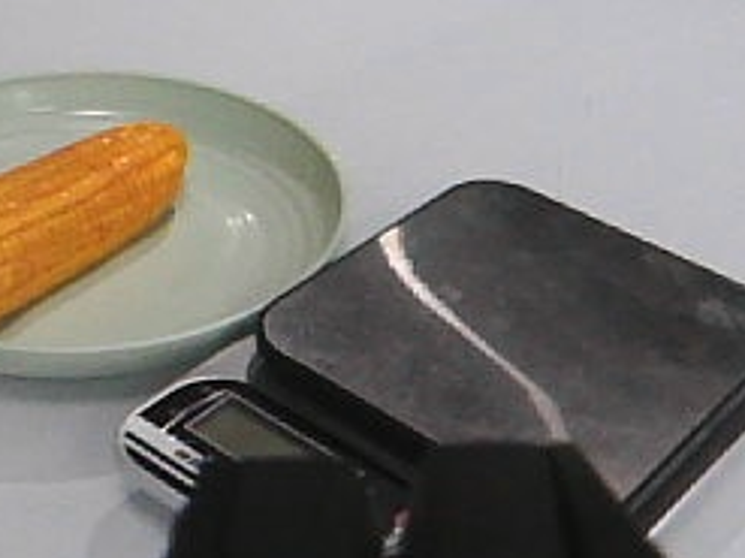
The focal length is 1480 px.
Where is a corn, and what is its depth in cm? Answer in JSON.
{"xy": [13, 236], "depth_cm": 50.5}
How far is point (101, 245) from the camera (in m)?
0.54
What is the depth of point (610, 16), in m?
0.81
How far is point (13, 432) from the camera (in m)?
0.48
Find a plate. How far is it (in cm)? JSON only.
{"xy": [260, 206], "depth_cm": 59.0}
